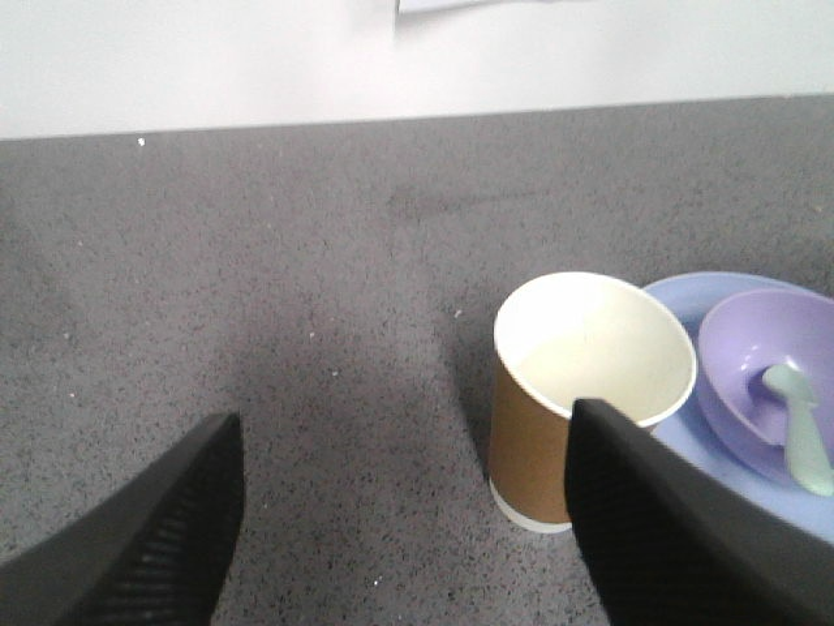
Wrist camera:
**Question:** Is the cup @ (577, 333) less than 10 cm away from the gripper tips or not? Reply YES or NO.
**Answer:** NO.

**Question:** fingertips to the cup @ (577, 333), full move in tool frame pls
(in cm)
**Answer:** right by 9.5, down by 7.5, forward by 20.3

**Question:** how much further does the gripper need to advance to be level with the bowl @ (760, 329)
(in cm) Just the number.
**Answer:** 27.3

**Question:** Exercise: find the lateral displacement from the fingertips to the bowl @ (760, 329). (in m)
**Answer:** right by 0.233

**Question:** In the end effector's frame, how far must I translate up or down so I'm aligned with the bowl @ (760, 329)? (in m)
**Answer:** down by 0.106

